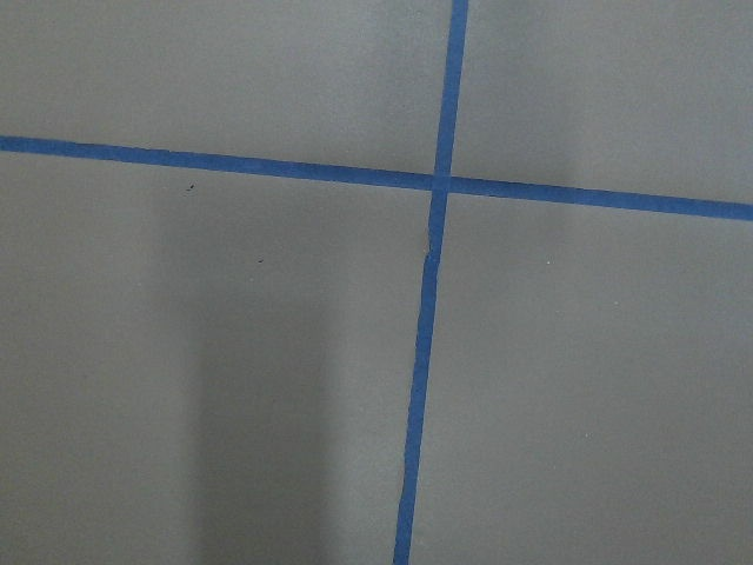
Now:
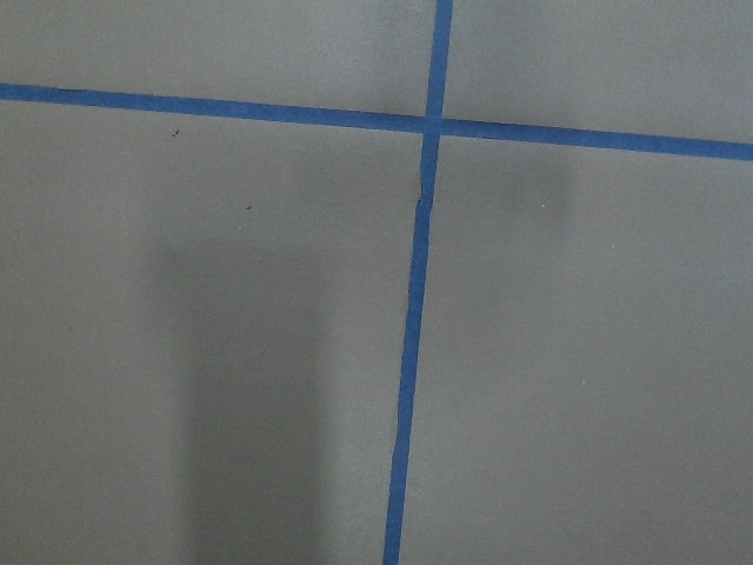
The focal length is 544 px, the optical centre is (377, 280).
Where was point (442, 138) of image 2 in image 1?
[451, 195]
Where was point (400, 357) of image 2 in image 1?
[407, 407]
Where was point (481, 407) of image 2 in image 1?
[486, 458]
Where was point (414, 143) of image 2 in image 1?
[423, 199]
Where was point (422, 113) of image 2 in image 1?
[431, 171]
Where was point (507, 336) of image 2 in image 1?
[512, 388]
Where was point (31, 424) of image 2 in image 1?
[44, 468]
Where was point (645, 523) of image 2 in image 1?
out of view
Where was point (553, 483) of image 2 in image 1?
[555, 532]
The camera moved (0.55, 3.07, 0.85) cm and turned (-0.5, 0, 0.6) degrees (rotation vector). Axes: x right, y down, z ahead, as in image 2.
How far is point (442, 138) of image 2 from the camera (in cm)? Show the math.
Match in image 1: (451, 195)
Lens distortion: small
With the camera's turn undone = (451, 195) rotated by (0.5, 0, -0.6) degrees = (450, 189)
Parallax in y = 189 - 138 = 51 px
Pixels from centre = 189 - 280 = -91 px
Depth = (focal length · move down - pixels from centre · move ahead) / parallax = (544 · 3.07 - (-91) · 0.85) / 51 = (1670.08 - (-77.35)) / 51 = 1747.43 / 51 = 34.3 cm
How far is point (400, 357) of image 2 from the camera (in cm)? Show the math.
Match in image 1: (407, 407)
Lens distortion: small
With the camera's turn undone = (407, 407) rotated by (0.5, 0, -0.6) degrees = (408, 402)
Parallax in y = 402 - 357 = 45 px
Pixels from centre = 402 - 280 = 122 px
Depth = (focal length · move down - pixels from centre · move ahead) / parallax = (544 · 3.07 - 122 · 0.85) / 45 = (1670.08 - 103.7) / 45 = 1566.38 / 45 = 34.8 cm
